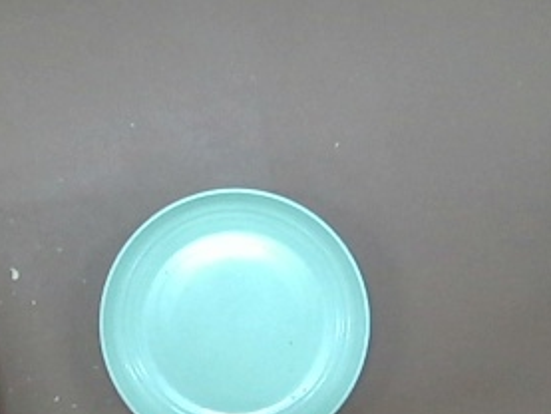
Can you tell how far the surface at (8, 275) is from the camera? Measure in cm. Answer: 57.2 cm.
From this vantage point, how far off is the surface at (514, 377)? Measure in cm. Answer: 59.5 cm.
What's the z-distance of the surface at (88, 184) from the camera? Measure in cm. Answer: 58.2 cm.
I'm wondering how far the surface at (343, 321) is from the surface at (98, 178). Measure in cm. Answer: 21.3 cm.
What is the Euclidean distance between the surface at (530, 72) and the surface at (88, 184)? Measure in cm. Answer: 34.5 cm.
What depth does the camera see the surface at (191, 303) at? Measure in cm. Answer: 57.4 cm.
